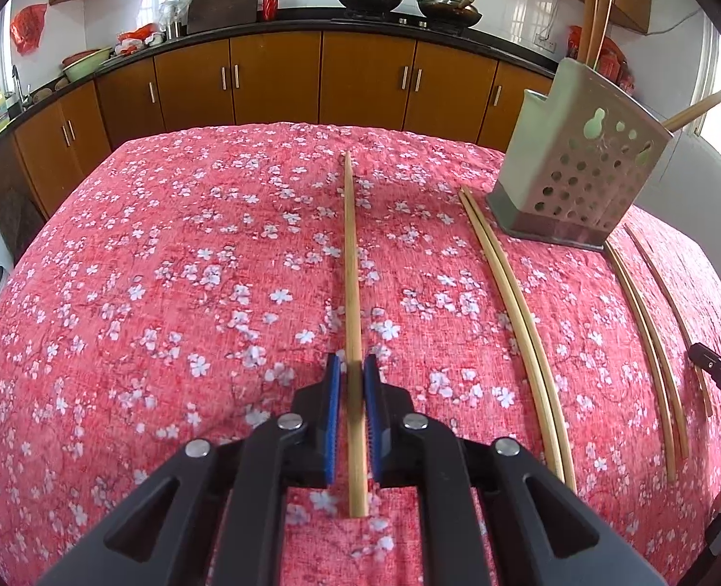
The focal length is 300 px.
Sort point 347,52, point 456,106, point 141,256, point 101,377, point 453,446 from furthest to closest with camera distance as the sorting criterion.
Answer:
point 456,106 → point 347,52 → point 141,256 → point 101,377 → point 453,446

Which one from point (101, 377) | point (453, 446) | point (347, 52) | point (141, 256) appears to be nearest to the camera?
point (453, 446)

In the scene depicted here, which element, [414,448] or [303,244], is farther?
[303,244]

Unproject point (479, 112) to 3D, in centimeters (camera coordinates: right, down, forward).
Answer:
(56.2, -83.3, 113.2)

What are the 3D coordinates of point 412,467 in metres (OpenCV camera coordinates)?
(0.013, 0.045, 0.067)

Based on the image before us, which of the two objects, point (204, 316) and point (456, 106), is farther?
point (456, 106)

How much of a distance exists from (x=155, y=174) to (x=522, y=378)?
333 millimetres

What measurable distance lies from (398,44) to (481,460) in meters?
1.337

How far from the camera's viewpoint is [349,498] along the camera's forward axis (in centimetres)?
9.6

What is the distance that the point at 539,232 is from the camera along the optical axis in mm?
209

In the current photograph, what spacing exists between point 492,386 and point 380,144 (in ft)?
0.812

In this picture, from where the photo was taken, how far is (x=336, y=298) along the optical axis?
15.5 cm

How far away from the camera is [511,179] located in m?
0.200

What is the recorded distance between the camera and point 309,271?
16.5cm

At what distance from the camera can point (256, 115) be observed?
1103 millimetres

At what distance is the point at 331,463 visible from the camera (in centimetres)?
6.7

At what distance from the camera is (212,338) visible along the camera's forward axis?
0.132 meters

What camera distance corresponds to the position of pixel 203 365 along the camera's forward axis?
123 millimetres

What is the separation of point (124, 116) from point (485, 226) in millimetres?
1677

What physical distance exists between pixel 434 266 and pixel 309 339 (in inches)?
3.46

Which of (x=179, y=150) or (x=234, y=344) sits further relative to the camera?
(x=179, y=150)

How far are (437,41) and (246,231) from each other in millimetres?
1268

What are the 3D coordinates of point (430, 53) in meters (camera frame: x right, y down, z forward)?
(0.299, -0.984, 0.919)
